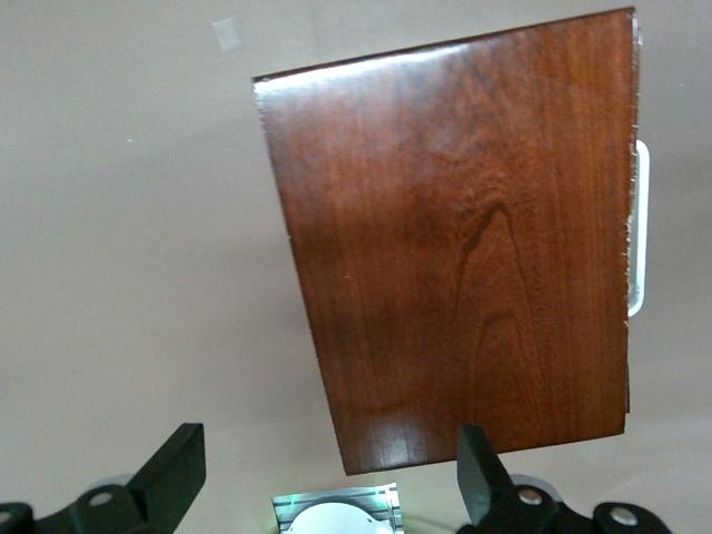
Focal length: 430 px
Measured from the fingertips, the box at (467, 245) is 204 millimeters away.
